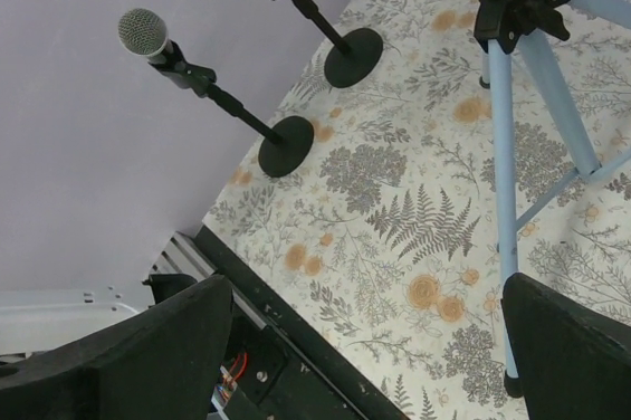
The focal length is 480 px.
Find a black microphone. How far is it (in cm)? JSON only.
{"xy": [143, 32], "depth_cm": 51.9}
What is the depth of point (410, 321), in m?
0.531
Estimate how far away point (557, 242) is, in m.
0.474
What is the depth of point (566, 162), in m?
0.504
